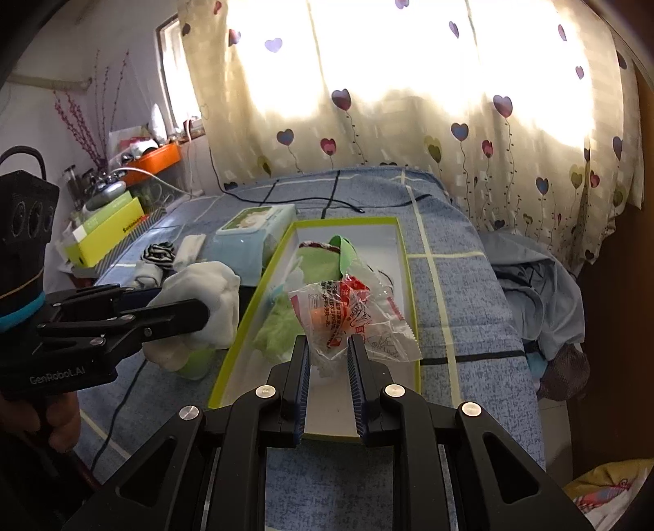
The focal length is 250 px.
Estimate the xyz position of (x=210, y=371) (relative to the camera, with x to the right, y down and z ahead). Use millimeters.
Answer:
(-116, 94, 221)

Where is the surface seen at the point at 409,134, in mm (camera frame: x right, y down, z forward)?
(213, -368, 544)

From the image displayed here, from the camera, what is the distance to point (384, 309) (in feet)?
0.476

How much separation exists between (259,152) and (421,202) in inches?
18.86

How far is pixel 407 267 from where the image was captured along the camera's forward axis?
248 millimetres

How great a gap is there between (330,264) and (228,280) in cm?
9.3

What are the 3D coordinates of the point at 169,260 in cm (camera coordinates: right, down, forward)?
(-26.7, -3.0, 36.8)

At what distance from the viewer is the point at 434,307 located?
241 mm

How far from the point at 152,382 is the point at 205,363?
81 millimetres

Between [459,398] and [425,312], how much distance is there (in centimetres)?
9.8

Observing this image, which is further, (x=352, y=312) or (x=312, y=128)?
(x=312, y=128)

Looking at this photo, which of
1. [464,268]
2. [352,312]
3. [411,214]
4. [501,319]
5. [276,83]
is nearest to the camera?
[352,312]

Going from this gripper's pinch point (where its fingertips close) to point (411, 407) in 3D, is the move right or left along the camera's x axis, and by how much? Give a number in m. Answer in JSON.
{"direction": "right", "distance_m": 0.026}

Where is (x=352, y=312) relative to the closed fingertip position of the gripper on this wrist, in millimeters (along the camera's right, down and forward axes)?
(13, -17, 7)

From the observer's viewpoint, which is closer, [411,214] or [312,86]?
[411,214]

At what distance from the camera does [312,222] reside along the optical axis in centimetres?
35.8

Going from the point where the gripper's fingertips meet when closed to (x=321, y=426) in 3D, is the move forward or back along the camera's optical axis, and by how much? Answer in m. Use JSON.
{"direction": "forward", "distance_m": 0.039}

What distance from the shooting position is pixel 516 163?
0.491 metres

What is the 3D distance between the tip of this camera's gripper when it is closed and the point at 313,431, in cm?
8.8

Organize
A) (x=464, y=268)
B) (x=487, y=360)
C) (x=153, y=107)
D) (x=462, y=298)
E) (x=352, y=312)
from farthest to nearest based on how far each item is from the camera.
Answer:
1. (x=153, y=107)
2. (x=464, y=268)
3. (x=462, y=298)
4. (x=487, y=360)
5. (x=352, y=312)

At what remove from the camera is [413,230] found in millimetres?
364

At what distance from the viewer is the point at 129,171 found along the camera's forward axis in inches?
22.10

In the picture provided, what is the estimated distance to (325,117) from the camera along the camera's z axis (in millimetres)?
567

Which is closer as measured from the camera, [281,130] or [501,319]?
[501,319]

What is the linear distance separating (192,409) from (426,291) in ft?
0.824

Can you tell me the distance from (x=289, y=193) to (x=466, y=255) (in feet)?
1.357

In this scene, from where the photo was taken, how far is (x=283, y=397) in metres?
0.076
